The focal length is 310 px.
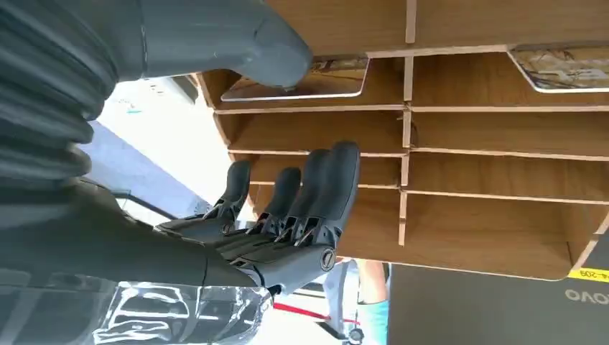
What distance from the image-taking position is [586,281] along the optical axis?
0.270m

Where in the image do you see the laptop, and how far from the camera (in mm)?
(496, 305), 269 mm

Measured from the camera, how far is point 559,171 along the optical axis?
15.9cm

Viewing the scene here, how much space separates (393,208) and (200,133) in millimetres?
244

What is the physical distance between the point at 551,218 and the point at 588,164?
5.2 cm

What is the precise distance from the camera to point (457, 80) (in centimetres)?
14.5

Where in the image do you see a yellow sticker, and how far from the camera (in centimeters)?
(589, 274), 27.2 centimeters

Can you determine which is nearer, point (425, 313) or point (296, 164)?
point (296, 164)

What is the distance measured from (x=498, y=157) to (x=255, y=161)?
0.143 metres

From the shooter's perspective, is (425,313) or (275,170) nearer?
(275,170)

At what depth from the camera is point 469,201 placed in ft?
0.695

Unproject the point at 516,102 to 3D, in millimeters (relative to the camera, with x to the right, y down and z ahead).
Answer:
(90, -31, 131)

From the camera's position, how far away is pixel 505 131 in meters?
0.150

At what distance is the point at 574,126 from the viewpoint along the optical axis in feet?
0.474

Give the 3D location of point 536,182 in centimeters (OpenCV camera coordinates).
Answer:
(11.9, 0.4, 15.9)

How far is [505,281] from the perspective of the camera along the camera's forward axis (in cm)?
27.8

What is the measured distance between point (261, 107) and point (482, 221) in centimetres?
15.9

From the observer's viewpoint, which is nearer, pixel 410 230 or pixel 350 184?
pixel 350 184

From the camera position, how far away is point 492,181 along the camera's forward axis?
16.4 centimetres
